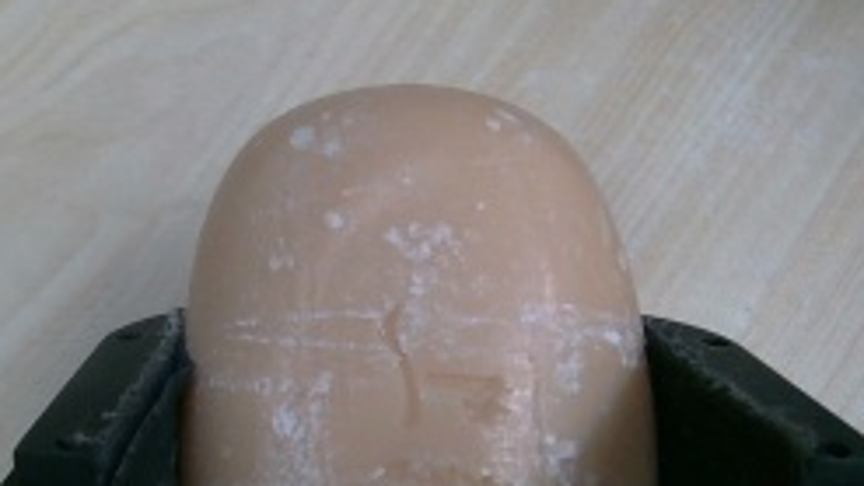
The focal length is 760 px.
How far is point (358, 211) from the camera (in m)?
0.077
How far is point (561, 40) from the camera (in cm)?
18.4
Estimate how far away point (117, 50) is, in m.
0.173
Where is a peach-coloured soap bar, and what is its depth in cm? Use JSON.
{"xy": [421, 445], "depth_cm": 7.2}
